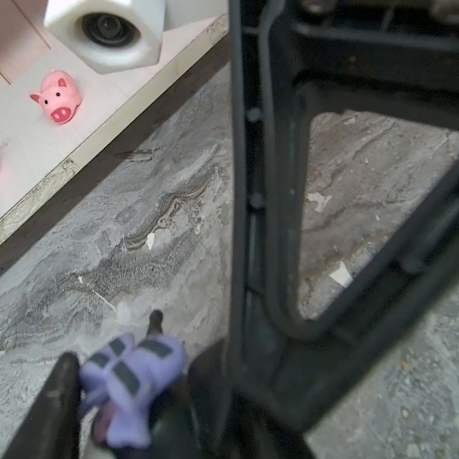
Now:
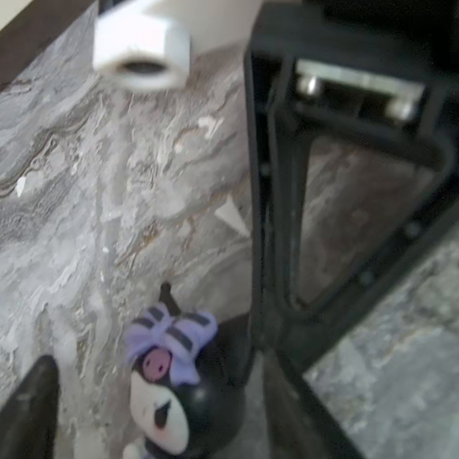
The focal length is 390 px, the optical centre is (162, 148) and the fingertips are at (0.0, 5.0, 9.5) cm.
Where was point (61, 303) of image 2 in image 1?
[197, 342]
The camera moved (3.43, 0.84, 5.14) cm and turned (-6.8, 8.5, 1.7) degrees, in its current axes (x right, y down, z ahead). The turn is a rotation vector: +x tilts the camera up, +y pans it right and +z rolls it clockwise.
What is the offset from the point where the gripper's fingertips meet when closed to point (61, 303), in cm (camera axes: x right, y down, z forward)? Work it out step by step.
In image 1: (197, 342)
Lens distortion: small
Corrected for the turn = (197, 342) rotated by (6.8, -8.5, -1.7) degrees = (143, 286)
Shift in x = 143 - 61 = 82 px
Pixels from centre = 143 - 162 = -19 px
Depth = (focal length * move right - pixels from centre * move ahead) / shift = (390 * 3.43 - (-19) * 5.14) / 82 = (1337.7 - (-97.66)) / 82 = 1435.36 / 82 = 17.5 cm
Right of the camera: about -4.5 cm
Down from the camera: about 6.5 cm
From the fingertips = (right, down, depth) - fingertips = (-4.5, 6.5, 17.5) - (0.0, 5.0, 9.5) = (-4.5, 1.5, 8.0) cm
Is that point where the fingertips would close? no
